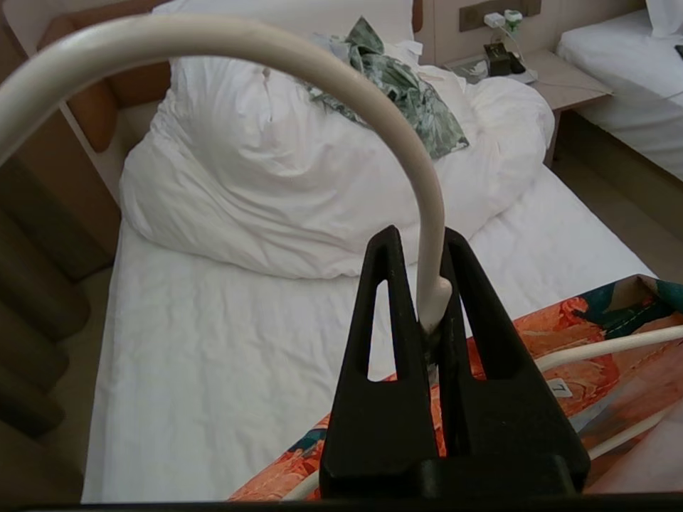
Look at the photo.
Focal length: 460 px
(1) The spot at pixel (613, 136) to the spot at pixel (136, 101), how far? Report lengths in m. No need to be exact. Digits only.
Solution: 1.8
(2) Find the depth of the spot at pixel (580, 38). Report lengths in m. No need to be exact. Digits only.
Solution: 1.9
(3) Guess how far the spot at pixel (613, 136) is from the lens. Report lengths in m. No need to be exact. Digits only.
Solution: 1.8
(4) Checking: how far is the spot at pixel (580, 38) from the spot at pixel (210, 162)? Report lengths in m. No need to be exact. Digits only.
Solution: 1.7
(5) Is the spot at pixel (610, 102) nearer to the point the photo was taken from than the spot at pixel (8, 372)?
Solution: nope
